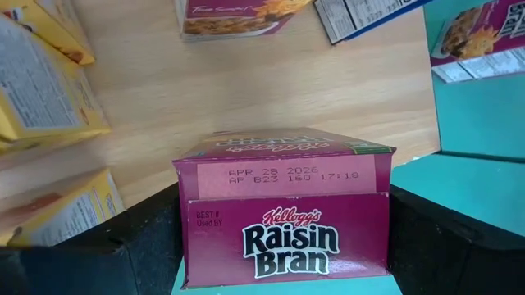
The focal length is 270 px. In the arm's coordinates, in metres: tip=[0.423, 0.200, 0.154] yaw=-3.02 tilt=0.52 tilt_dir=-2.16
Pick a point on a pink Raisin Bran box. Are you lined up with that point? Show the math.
Pink Raisin Bran box: at (283, 187)
Spot straight below the gripper: (287, 193)
Gap right in the image ≈ -0.011 m
Gap up in the image ≈ 0.005 m
Image right, in the arm's axes = (cos(yaw), sin(yaw)) = (cos(-3.02), sin(-3.02)) = (-0.993, -0.121)
Image up, in the arm's axes = (-sin(yaw), cos(yaw)) = (0.121, -0.993)
Move = gap right × image right + gap up × image up = -0.011 × (-0.993, -0.121) + 0.005 × (0.121, -0.993) = (0.012, -0.004) m
Target = tip + move = (0.423, 0.200) + (0.012, -0.004) = (0.435, 0.196) m
Distance to move = √(0.012² + (-0.004)²) = 0.013 m
Lined up (within 0.02 m)? 0.013 < 0.02, so yes
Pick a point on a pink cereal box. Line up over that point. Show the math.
Pink cereal box: at (226, 19)
Spot straight below the gripper: (287, 193)
Gap right in the image ≈ -0.012 m
Gap up in the image ≈ 0.098 m
Image right, in the arm's axes = (cos(yaw), sin(yaw)) = (cos(-3.02), sin(-3.02)) = (-0.993, -0.121)
Image up, in the arm's axes = (-sin(yaw), cos(yaw)) = (0.121, -0.993)
Move = gap right × image right + gap up × image up = -0.012 × (-0.993, -0.121) + 0.098 × (0.121, -0.993) = (0.024, -0.096) m
Target = tip + move = (0.423, 0.200) + (0.024, -0.096) = (0.447, 0.104) m
Distance to move = √(0.024² + (-0.096)²) = 0.099 m
Lined up to begin with (within 0.02 m)? 0.099 ≥ 0.02, so no
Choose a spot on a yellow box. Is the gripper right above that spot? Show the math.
Yellow box: at (50, 213)
Spot straight below the gripper: (287, 193)
Gap right in the image ≈ -0.083 m
Gap up in the image ≈ -0.004 m
Image right, in the arm's axes = (cos(yaw), sin(yaw)) = (cos(-3.02), sin(-3.02)) = (-0.993, -0.121)
Image up, in the arm's axes = (-sin(yaw), cos(yaw)) = (0.121, -0.993)
Move = gap right × image right + gap up × image up = -0.083 × (-0.993, -0.121) + (-0.004) × (0.121, -0.993) = (0.082, 0.014) m
Target = tip + move = (0.423, 0.200) + (0.082, 0.014) = (0.505, 0.214) m
Distance to move = √(0.082² + 0.014²) = 0.083 m
Lined up (within 0.02 m)? 0.083 ≥ 0.02, so no
